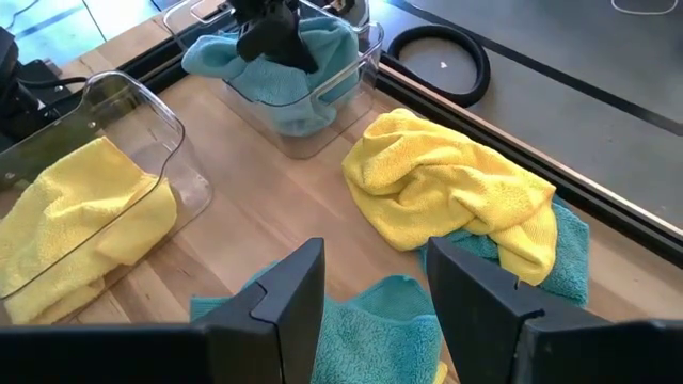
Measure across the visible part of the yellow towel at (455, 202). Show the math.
Actual span ≈ 23.4 cm
Opposite edges: (347, 155), (555, 246)
Span in the image = sqrt((555 - 347)^2 + (246 - 155)^2) = 227 px
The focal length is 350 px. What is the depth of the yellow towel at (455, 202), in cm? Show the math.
Depth = focal length * actual span / span in the image = 350 * 23.4 / 227 = 36.1 cm
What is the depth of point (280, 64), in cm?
38.4
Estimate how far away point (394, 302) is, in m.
0.334
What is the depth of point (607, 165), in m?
1.394
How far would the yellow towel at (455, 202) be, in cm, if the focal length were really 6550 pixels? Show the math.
Depth = focal length * actual span / span in the image = 6550 * 23.4 / 227 = 675.2 cm
